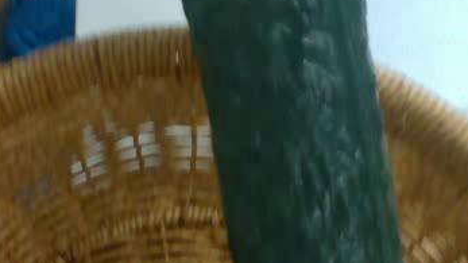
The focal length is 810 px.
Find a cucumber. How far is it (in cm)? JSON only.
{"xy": [274, 4], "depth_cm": 14.4}
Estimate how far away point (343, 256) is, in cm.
15.0
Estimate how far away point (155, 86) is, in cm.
28.8
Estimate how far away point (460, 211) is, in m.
0.26
